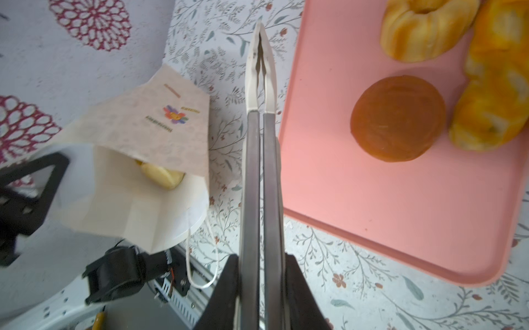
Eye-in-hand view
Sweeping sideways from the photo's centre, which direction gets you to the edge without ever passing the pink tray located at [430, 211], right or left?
Left
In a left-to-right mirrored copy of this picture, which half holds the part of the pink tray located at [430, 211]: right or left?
Left
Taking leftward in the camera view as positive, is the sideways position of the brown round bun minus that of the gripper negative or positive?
Negative
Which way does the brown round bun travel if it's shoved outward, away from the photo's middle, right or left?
Right
